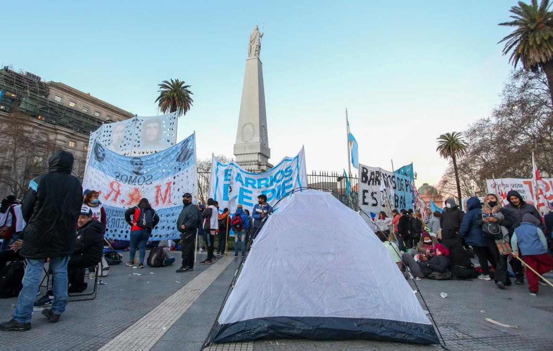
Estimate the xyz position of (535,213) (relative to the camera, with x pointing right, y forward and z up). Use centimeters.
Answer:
(527, 575, -78)

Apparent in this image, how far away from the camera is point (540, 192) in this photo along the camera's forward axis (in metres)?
11.4

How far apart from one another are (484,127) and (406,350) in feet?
101

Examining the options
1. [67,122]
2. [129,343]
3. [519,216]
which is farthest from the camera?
[67,122]

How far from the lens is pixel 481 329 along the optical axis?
10.7ft

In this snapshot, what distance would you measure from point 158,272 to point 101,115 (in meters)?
60.8

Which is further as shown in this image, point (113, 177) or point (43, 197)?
point (113, 177)

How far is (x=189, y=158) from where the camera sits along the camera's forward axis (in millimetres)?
8570

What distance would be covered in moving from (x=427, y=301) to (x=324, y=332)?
252 centimetres

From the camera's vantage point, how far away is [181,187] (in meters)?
8.40

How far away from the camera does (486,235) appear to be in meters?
5.70

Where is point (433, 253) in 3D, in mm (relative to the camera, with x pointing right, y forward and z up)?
(3836, 6898, -1904)

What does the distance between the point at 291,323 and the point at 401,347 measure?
1096 mm

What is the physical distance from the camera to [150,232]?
7023 mm

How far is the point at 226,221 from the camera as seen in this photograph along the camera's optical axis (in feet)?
32.3

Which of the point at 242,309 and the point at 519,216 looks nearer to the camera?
the point at 242,309

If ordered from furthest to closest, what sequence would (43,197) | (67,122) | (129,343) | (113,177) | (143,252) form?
1. (67,122)
2. (113,177)
3. (143,252)
4. (43,197)
5. (129,343)

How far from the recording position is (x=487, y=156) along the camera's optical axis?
1035 inches

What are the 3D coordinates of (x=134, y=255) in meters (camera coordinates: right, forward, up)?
(-3.65, 7.26, -2.05)

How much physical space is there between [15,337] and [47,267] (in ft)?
13.7

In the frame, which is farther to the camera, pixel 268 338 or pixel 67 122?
pixel 67 122

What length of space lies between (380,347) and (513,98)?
2882cm

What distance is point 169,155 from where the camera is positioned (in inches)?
344
